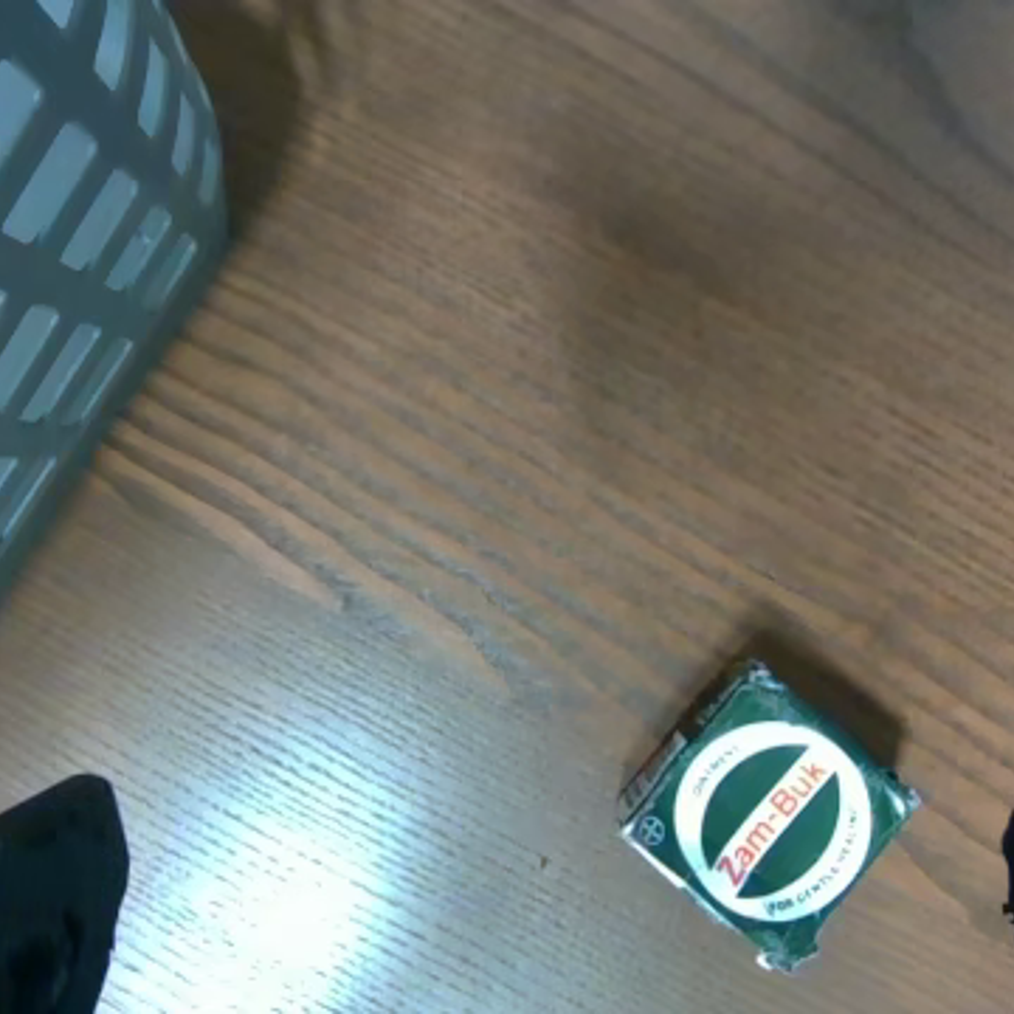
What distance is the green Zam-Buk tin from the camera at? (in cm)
about 26.1 centimeters
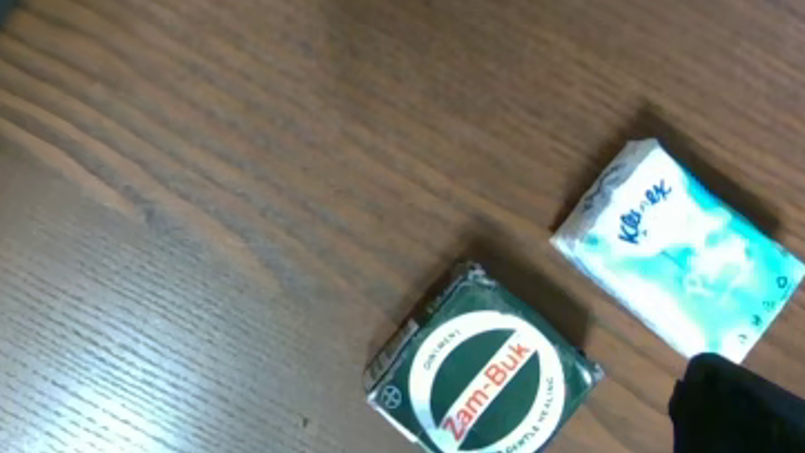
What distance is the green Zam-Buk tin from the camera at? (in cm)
about 26.0 centimeters
